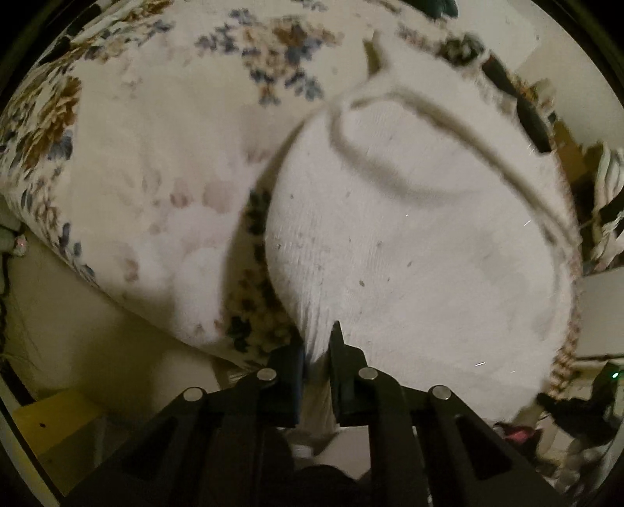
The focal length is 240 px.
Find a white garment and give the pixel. column 409, row 234
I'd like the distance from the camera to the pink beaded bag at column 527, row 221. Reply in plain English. I can't answer that: there isn't a pink beaded bag in the photo.
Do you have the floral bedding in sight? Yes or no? Yes.
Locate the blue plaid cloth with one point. This photo doesn't show any blue plaid cloth.
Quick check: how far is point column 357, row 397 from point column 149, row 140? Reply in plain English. As the crow flies, point column 357, row 397 to point column 149, row 140 is 241 mm.
